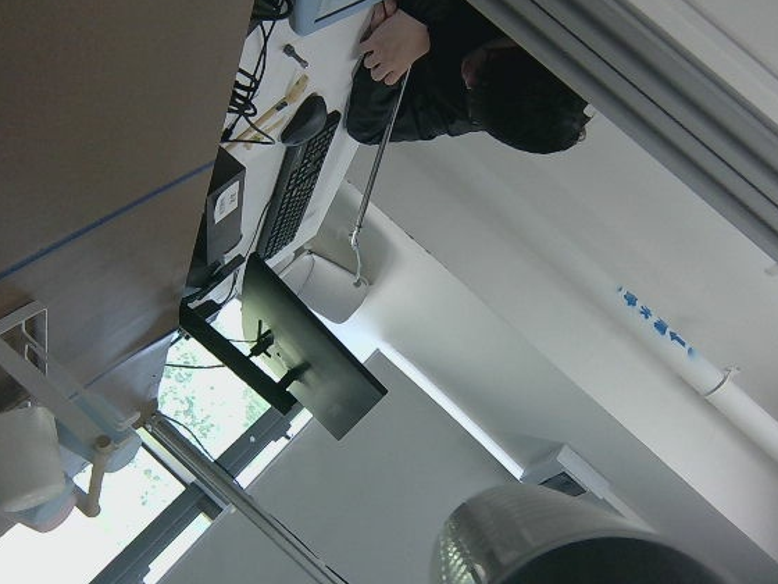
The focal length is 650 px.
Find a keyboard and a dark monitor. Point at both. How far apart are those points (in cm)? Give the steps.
Keyboard: at (302, 164), depth ≈ 129.5 cm
Dark monitor: at (311, 362), depth ≈ 115.3 cm
Offset in the image plane ≈ 38.8 cm
Depth offset = 129.5 - 115.3 = 14.2 cm
Total distance = √(offset in the image plane² + depth offset²) = √(38.8² + 14.2²) = 41.3 cm
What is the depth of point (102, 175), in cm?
62.1
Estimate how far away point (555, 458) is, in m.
2.575
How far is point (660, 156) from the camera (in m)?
0.459
